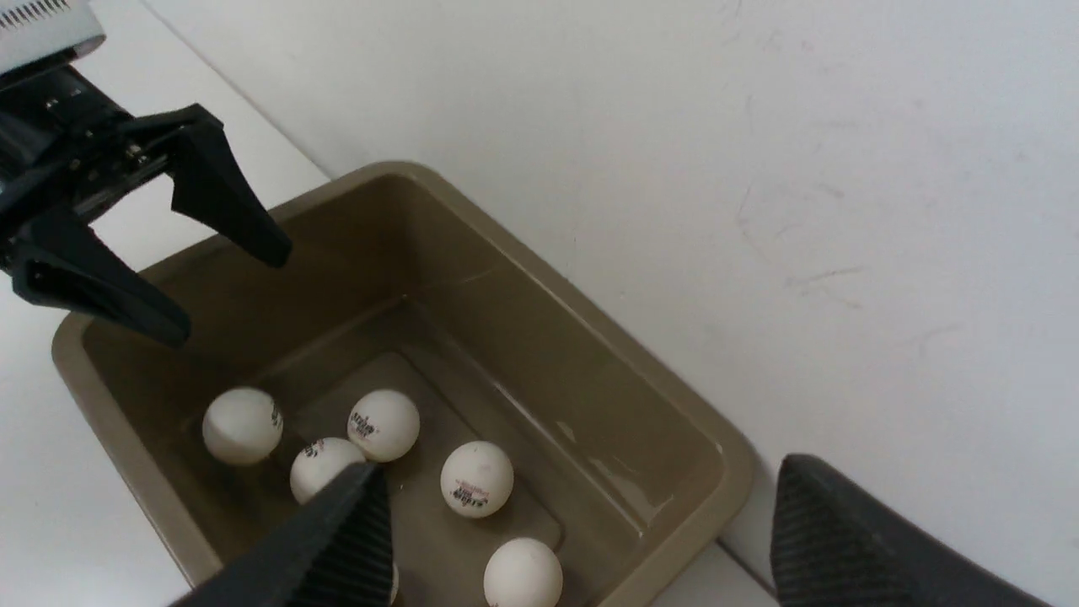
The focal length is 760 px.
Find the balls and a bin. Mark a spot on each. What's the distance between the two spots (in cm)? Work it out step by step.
Balls: pixel (476, 478), depth ≈ 40.5 cm
Bin: pixel (673, 422), depth ≈ 39.2 cm
Difference in the image plane ≈ 10.7 cm
Depth difference = 40.5 - 39.2 = 1.3 cm
Total distance = √(difference in the image plane² + depth difference²) = √(10.7² + 1.3²) = 10.8 cm
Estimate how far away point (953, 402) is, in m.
0.281
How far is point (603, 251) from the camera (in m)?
0.392
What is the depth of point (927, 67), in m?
0.227
